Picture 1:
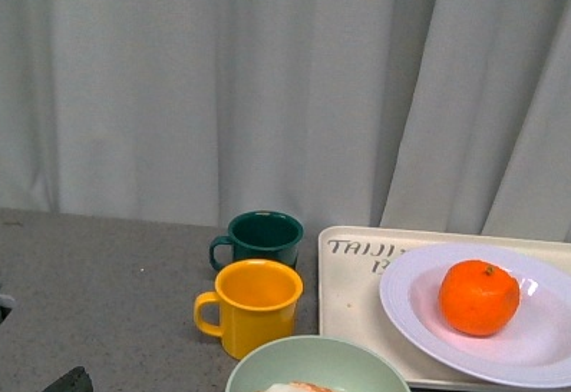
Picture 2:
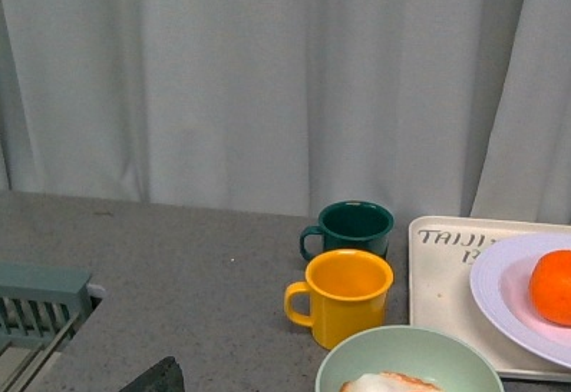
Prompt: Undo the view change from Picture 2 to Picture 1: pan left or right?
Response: Left.

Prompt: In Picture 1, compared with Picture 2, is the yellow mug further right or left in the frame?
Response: Left.

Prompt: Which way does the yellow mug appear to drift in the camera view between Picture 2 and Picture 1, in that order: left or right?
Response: Left.

